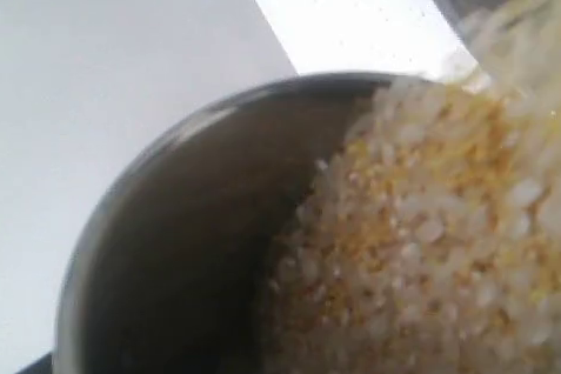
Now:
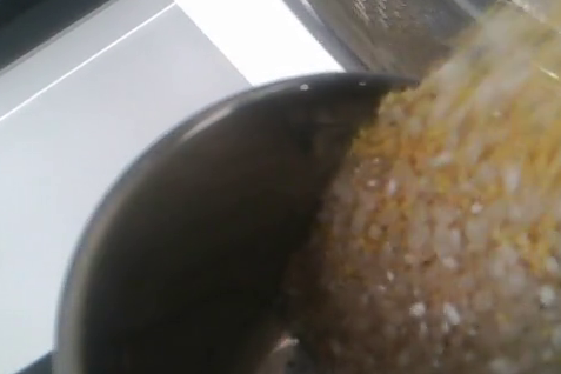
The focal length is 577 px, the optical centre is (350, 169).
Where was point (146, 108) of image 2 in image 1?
[132, 15]
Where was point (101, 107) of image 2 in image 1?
[85, 2]
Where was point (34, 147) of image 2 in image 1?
[6, 26]
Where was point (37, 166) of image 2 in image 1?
[5, 46]
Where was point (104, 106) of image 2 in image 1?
[88, 2]
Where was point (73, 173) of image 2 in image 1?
[42, 63]
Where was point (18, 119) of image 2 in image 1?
out of view
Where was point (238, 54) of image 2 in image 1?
out of view
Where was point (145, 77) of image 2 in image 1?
out of view
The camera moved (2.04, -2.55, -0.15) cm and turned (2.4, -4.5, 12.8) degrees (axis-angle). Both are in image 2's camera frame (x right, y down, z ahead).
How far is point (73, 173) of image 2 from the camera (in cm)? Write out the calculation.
Same point in image 1: (42, 63)
Lens distortion: small
Corrected for the turn = (42, 63) rotated by (-2.4, 4.5, -12.8) degrees = (87, 154)
Shift in y = 154 − 173 = -19 px
Pixels from centre = 154 − 169 = -15 px
Depth = (focal length × move down − pixels from centre × move ahead) ÷ shift = (577 × (-2.55) − (-15) × (-0.15)) ÷ (-19) = (-1471.35 − 2.25) ÷ (-19) = -1473.6 ÷ (-19) = 77.6 cm
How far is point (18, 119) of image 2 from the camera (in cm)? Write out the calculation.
Same point in image 1: out of view, so can't triangulate
Estimated depth ≈ 76.7 cm
